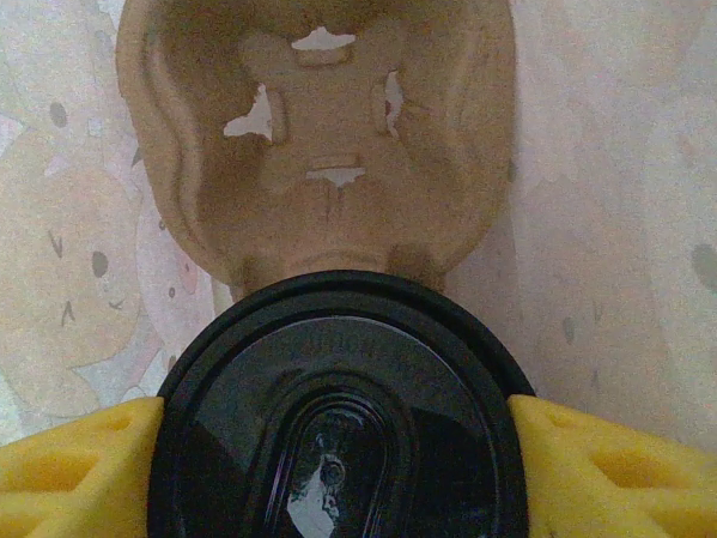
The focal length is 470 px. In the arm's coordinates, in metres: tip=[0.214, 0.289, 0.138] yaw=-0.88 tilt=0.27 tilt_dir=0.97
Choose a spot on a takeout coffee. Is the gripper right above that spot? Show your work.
Takeout coffee: at (340, 430)
Spot straight below the gripper: (340, 422)
Offset right in the picture ≈ 0.001 m
Offset up in the picture ≈ 0.004 m
Picture right, in the arm's axes = (cos(yaw), sin(yaw)) = (cos(-0.88), sin(-0.88)) = (0.637, -0.771)
Picture up, in the arm's axes = (-sin(yaw), cos(yaw)) = (0.771, 0.637)
Move = offset right × picture right + offset up × picture up = 0.001 × (0.637, -0.771) + 0.004 × (0.771, 0.637) = (0.004, 0.002) m
New position = tip + move = (0.214, 0.289) + (0.004, 0.002) = (0.218, 0.291) m
Length of the move = √(0.004² + 0.002²) = 0.004 m
Lined up (within 0.02 m)? 0.004 < 0.02, so yes
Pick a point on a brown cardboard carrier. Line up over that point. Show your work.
Brown cardboard carrier: at (316, 143)
Spot straight below the gripper: (340, 422)
Offset right in the picture ≈ -0.012 m
Offset up in the picture ≈ 0.056 m
Picture right, in the arm's axes = (cos(yaw), sin(yaw)) = (cos(-0.88), sin(-0.88)) = (0.637, -0.771)
Picture up, in the arm's axes = (-sin(yaw), cos(yaw)) = (0.771, 0.637)
Move = offset right × picture right + offset up × picture up = -0.012 × (0.637, -0.771) + 0.056 × (0.771, 0.637) = (0.036, 0.045) m
New position = tip + move = (0.214, 0.289) + (0.036, 0.045) = (0.250, 0.334) m
Length of the move = √(0.036² + 0.045²) = 0.058 m
Already lined up (within 0.02 m)? 0.058 ≥ 0.02, so no
